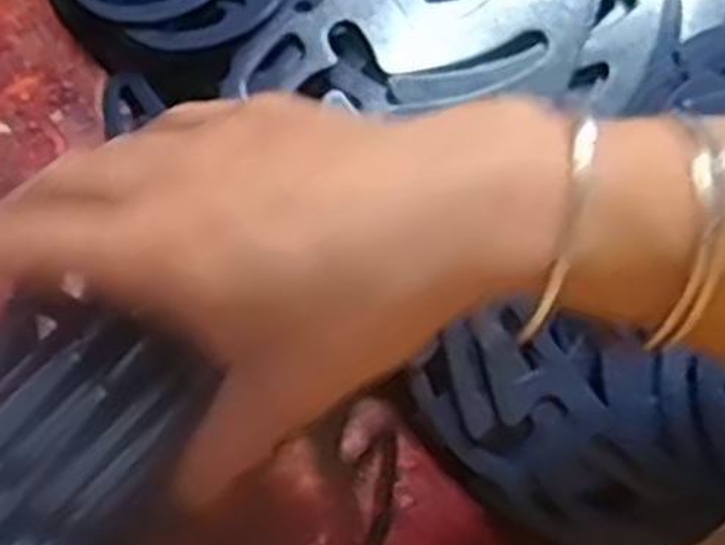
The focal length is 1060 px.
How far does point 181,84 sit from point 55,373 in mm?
186

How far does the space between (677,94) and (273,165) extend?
0.766 ft

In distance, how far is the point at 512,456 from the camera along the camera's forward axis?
0.39 m

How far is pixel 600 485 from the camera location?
394 mm

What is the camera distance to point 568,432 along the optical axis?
0.40 m

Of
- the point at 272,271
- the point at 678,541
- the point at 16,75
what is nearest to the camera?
the point at 272,271

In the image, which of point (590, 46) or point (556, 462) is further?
point (590, 46)

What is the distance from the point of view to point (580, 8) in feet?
1.42

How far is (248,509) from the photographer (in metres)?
0.38

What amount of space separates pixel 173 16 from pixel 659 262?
238mm

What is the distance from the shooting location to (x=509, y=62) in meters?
0.42

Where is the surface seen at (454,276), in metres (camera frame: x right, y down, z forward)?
(0.020, 0.001, 0.256)

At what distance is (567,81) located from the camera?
0.43 m

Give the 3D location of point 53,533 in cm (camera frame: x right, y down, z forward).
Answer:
(-7.7, 6.6, 25.8)

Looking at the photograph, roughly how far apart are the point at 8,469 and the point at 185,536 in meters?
0.12

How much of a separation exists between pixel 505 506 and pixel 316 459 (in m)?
0.07

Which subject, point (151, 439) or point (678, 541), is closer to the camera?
point (151, 439)

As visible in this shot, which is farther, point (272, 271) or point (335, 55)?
point (335, 55)

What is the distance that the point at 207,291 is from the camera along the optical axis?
0.832 feet

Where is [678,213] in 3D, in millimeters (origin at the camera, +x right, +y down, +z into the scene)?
(71, -14, 265)

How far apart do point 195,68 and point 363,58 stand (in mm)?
66

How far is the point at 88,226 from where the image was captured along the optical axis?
0.845 ft

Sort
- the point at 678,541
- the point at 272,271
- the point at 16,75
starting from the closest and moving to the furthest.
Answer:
the point at 272,271
the point at 678,541
the point at 16,75
